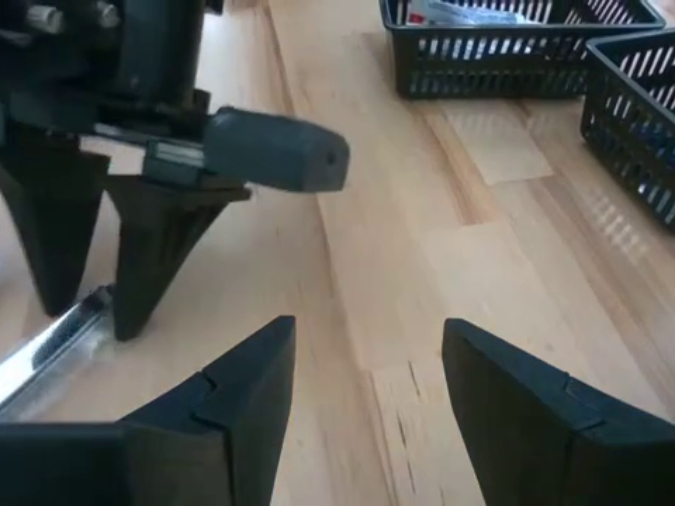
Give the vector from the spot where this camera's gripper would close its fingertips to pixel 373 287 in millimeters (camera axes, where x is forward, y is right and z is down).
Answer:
(98, 6, -4)

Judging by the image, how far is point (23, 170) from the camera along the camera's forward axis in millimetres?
169

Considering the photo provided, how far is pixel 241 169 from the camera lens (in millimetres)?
135

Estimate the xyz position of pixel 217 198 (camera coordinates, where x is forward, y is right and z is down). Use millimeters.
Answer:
(165, -43, -20)

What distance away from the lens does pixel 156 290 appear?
18.1 centimetres

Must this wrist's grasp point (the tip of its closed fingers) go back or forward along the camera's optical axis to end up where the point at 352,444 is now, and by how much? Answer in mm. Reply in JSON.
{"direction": "forward", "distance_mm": 56}

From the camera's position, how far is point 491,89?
0.941ft

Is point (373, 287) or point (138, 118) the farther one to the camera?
point (373, 287)

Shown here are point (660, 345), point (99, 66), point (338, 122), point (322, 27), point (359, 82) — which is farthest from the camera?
point (322, 27)

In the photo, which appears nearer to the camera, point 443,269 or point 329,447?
point 329,447

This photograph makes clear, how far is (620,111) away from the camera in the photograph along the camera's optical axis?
0.742 feet

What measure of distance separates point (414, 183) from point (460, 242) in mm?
45

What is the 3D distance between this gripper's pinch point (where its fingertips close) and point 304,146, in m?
0.056

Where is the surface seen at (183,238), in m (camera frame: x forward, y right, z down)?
(0.181, -0.061, -0.006)

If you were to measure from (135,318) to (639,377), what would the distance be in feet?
0.664

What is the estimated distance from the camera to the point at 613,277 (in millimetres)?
210

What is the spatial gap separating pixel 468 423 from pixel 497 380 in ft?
0.057

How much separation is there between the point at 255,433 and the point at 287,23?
1.180 ft

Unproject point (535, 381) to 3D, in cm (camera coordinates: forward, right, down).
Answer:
(7.3, 3.2, 2.1)

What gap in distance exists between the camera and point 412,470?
0.160 meters

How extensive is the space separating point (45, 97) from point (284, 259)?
11.2 cm

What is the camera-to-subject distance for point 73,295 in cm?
19.9

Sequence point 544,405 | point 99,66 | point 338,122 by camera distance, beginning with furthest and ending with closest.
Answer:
point 338,122, point 99,66, point 544,405

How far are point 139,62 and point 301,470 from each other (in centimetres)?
14.7

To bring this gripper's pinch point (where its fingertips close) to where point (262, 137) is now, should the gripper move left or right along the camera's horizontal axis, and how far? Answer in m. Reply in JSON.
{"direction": "left", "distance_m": 0.031}

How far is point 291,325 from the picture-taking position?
0.100 m

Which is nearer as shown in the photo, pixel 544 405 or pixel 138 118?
pixel 544 405
